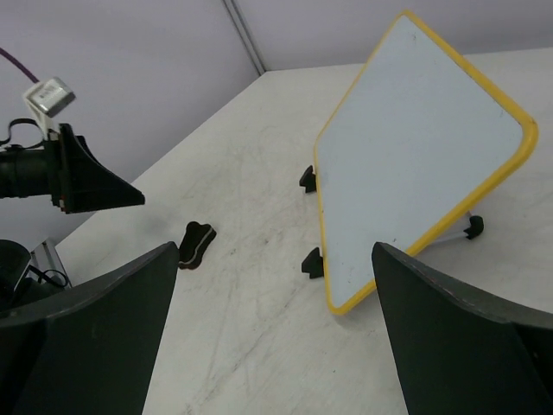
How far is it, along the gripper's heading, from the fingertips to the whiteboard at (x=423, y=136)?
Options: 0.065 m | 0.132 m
0.132 m
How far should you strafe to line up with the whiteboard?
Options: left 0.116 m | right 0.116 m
right 0.116 m
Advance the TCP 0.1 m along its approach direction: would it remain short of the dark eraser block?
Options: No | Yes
Yes
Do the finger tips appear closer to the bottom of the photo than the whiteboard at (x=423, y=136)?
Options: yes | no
yes
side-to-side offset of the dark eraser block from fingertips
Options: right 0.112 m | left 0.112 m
left 0.112 m
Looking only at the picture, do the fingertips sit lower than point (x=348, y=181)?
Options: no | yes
yes
